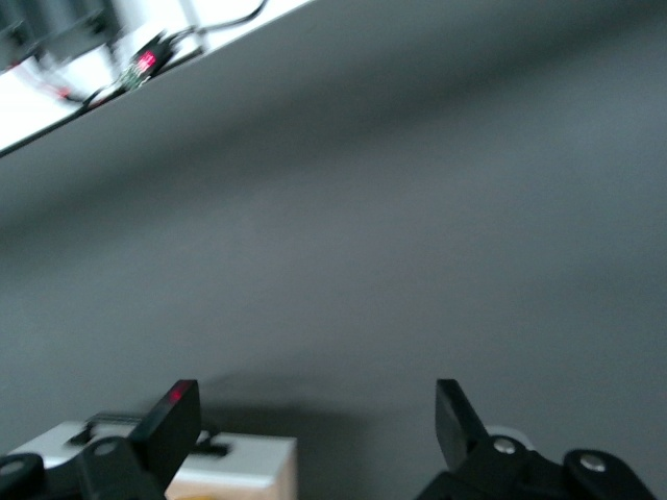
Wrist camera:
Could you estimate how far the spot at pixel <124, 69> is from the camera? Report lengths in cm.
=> About 57.9 cm.
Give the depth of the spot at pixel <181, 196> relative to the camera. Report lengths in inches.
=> Around 22.6 in.
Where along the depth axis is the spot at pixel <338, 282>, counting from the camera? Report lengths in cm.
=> 55.1 cm from the camera.
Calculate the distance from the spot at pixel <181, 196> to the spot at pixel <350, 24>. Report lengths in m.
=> 0.326 m or so.
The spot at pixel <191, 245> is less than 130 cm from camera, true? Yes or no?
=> Yes
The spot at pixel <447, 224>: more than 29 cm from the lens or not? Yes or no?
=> Yes
